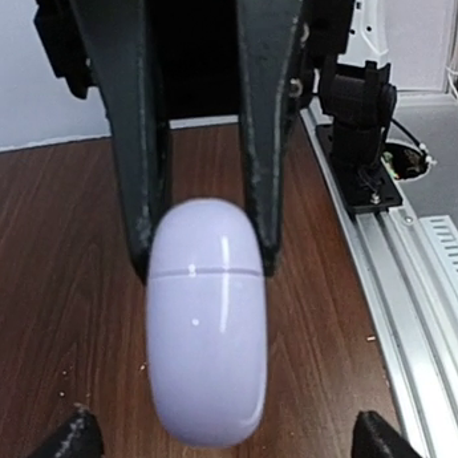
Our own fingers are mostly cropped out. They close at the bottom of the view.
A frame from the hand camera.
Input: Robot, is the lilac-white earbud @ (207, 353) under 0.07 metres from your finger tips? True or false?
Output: true
